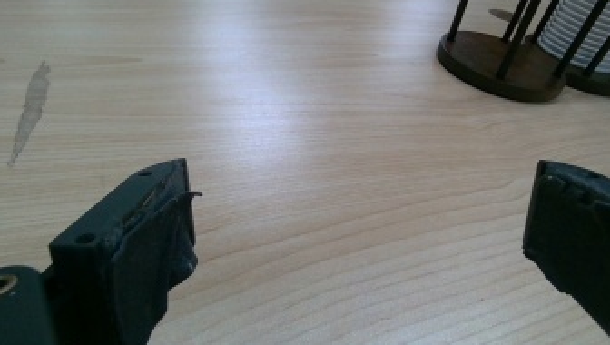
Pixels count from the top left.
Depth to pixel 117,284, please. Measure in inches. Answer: 2.5 in.
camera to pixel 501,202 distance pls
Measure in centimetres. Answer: 20.4 cm.
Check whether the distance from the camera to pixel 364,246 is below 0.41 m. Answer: Yes.
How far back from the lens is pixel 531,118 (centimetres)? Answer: 28.0 cm.
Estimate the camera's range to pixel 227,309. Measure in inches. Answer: 5.4 in.
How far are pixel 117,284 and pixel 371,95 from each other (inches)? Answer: 9.0 in.
